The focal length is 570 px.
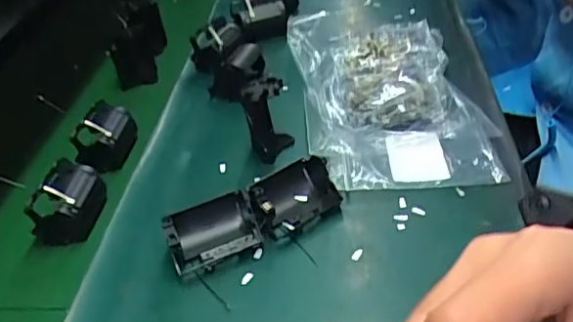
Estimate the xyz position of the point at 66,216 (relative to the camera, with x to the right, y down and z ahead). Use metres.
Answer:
(-0.185, 0.047, 0.479)

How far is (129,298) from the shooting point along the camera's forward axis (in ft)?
1.39

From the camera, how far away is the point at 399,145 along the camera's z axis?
1.761 feet

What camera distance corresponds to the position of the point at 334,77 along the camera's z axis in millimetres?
658

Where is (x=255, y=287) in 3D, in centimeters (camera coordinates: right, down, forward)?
(-2.3, 9.6, 43.0)

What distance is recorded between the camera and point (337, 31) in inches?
29.49

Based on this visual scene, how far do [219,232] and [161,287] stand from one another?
64 mm

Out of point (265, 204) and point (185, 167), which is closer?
point (265, 204)

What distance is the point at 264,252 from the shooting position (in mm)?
453

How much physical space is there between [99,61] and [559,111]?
545 millimetres

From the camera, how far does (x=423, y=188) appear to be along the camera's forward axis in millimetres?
493

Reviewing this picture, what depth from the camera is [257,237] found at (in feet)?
1.50

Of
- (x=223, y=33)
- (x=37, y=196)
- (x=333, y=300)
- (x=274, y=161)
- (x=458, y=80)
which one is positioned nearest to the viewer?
(x=333, y=300)

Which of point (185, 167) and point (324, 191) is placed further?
point (185, 167)

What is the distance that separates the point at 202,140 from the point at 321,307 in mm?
251

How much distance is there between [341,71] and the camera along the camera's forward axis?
66.5 centimetres

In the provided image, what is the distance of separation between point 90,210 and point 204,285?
13.8cm

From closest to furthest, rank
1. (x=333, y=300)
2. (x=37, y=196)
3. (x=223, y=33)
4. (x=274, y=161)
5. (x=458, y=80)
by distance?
1. (x=333, y=300)
2. (x=37, y=196)
3. (x=274, y=161)
4. (x=458, y=80)
5. (x=223, y=33)

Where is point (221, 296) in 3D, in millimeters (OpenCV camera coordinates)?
(-49, 101, 425)

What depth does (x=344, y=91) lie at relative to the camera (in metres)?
0.64

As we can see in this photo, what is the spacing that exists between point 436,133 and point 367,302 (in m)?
0.20

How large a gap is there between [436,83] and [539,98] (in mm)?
209

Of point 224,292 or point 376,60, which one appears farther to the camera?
point 376,60
